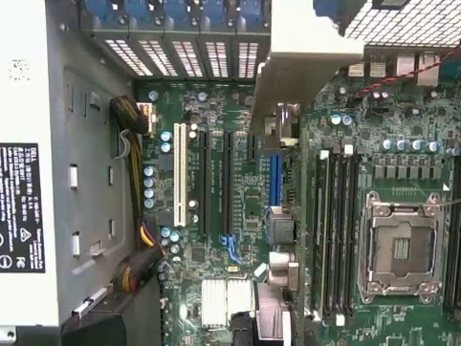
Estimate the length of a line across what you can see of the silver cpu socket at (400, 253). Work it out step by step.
Actual size ≈ 8.4 cm
Endpoints: (399, 295), (402, 203)
Apparent size = √((402 − 399)² + (295 − 203)²) = 92 px
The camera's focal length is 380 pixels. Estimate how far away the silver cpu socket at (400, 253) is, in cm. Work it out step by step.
Depth = focal length × actual size ÷ apparent size = 380 × 8.4 ÷ 92 = 34.7 cm
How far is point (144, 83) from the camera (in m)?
0.318
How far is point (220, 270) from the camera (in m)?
0.338
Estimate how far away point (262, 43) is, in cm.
22.9
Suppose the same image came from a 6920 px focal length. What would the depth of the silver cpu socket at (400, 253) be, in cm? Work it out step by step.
Depth = focal length × actual size ÷ apparent size = 6920 × 8.4 ÷ 92 = 631.8 cm
